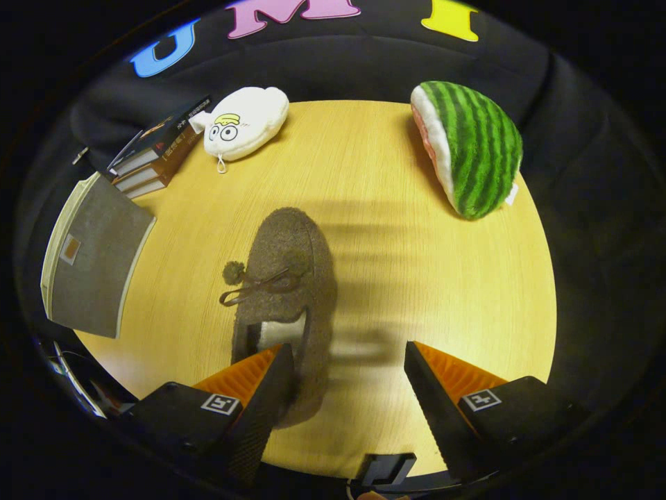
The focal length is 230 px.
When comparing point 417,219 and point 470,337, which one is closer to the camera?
point 470,337

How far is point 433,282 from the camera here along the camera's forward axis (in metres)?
0.22

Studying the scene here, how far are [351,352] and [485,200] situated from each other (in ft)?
0.83

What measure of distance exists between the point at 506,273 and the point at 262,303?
0.875ft

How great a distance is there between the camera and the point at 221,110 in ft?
0.99

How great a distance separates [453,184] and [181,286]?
0.39 metres

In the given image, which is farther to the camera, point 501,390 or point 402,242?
point 402,242

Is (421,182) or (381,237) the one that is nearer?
(381,237)

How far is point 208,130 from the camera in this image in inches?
12.33

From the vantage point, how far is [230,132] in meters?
0.30

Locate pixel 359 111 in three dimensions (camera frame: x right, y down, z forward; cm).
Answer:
(5.2, -35.7, 41.9)

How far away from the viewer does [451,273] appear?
22.5 cm

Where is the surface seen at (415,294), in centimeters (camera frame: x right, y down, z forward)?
(8.5, 5.2, 22.1)

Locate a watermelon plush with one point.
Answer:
[474, 149]

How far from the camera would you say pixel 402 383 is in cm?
17.8

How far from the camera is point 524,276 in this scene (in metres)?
0.21

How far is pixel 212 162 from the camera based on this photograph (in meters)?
0.40

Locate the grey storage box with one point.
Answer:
[95, 257]

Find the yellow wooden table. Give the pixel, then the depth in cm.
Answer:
[456, 292], 21.4 cm

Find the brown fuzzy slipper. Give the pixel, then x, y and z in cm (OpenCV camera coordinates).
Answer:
(286,277), at (-3.9, 2.6, 18.6)

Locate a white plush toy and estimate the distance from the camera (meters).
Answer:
(248,121), 0.306 meters

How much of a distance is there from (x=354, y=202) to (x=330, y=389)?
252 mm
